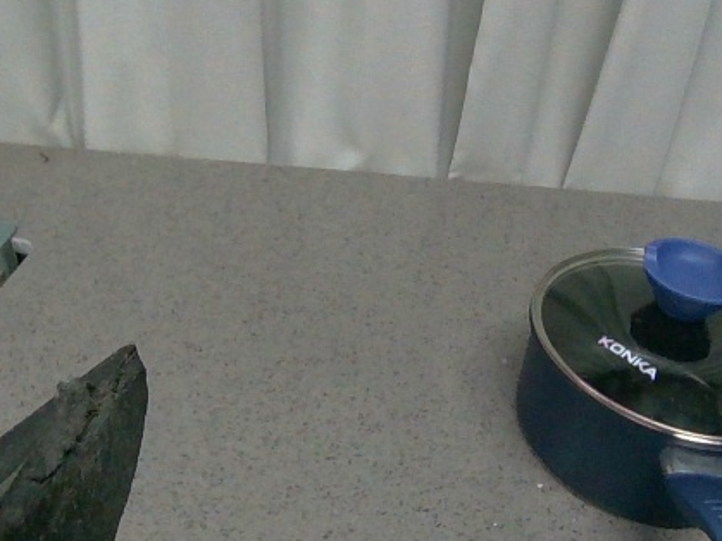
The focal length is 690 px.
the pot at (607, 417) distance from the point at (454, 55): 42.2cm
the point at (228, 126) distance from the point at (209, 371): 32.8cm
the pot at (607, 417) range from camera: 36.8cm
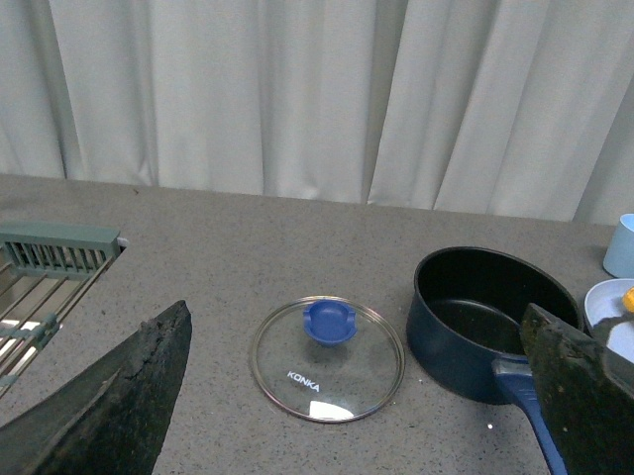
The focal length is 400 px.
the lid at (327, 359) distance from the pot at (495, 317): 22.9cm
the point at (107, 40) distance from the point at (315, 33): 32.9cm
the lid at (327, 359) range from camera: 43.5cm
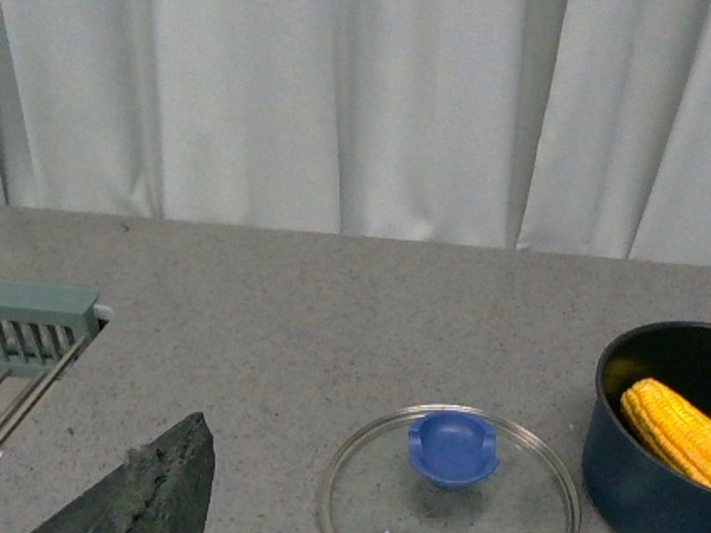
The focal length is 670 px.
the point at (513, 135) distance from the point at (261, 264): 28.8cm
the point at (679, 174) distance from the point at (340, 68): 35.5cm
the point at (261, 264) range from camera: 70.5cm
